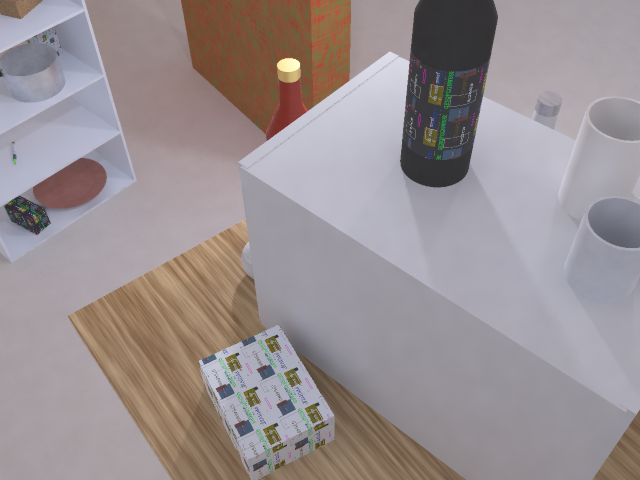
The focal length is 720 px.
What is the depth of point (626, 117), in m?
0.705
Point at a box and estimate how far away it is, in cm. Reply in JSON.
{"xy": [267, 402], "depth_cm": 87.8}
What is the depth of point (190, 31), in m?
2.836
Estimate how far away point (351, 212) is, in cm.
75.0
